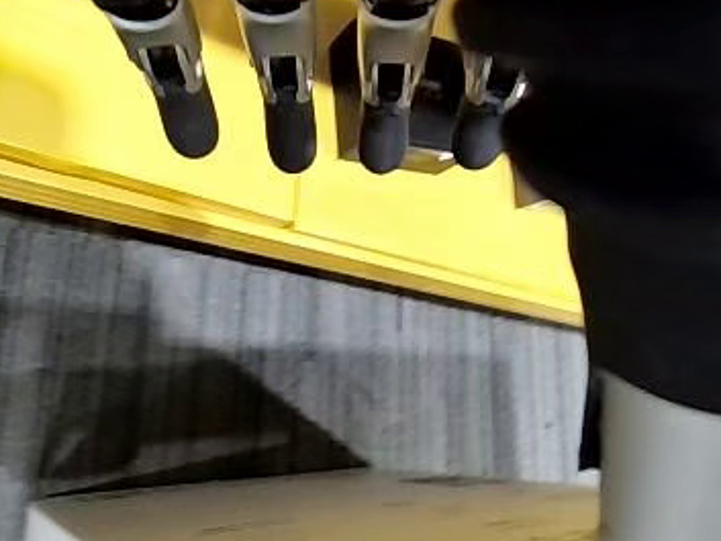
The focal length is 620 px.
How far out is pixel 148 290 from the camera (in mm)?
565

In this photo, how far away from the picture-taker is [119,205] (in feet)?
1.26

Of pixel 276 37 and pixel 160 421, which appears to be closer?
pixel 276 37

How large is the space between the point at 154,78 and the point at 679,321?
4.64 inches

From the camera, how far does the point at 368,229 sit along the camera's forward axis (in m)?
0.46

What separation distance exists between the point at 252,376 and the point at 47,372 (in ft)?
0.58

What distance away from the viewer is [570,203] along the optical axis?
0.224 ft

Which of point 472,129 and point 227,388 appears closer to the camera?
point 472,129

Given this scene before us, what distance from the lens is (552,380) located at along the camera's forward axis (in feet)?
2.56

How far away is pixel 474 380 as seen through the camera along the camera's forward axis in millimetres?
721

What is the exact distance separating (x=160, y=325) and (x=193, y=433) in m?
0.10

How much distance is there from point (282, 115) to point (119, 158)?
0.840 ft

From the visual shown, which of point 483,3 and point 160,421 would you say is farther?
point 160,421

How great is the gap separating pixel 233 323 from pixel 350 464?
186 mm

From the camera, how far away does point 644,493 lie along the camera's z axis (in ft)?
0.25

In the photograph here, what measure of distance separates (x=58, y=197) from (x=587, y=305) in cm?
37.6

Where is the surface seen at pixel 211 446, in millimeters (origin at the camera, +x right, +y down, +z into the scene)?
(-138, 162, 558)

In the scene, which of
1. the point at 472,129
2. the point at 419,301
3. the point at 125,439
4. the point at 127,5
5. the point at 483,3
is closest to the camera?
the point at 483,3

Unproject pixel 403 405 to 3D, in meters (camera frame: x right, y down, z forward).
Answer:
(0.046, 0.148, 0.665)

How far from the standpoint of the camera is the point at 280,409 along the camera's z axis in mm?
597

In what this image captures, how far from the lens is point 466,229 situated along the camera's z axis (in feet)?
1.66

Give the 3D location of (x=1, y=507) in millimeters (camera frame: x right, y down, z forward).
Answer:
(-282, 186, 473)

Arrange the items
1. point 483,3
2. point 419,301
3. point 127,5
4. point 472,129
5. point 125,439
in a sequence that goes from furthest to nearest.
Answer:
point 419,301 → point 125,439 → point 472,129 → point 127,5 → point 483,3
